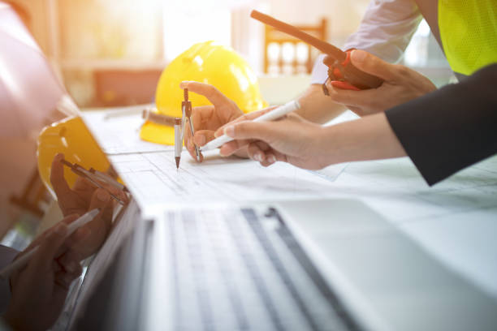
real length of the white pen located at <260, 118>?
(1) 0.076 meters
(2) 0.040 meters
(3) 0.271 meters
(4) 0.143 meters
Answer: 4
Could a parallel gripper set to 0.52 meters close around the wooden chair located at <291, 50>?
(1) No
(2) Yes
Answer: 2
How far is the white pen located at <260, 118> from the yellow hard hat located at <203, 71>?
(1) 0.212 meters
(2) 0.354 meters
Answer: 2
